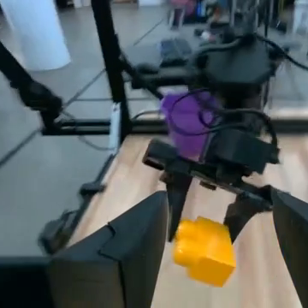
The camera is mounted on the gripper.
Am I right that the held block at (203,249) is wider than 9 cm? No.
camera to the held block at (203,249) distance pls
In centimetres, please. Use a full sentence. The held block at (203,249) appears at a camera distance of 27.0 cm.
